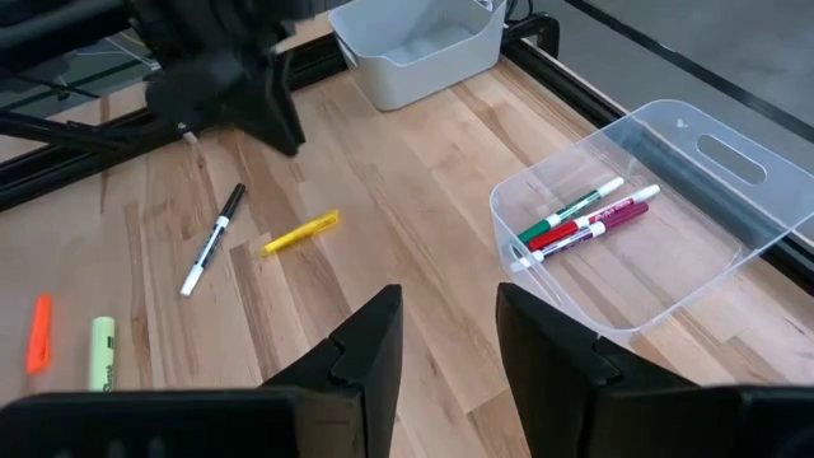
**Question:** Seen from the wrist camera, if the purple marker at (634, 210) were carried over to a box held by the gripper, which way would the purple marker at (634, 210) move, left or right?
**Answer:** left

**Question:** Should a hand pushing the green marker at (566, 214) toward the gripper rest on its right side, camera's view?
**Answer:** yes

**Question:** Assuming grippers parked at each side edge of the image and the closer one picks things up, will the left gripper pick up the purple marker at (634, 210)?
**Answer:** no

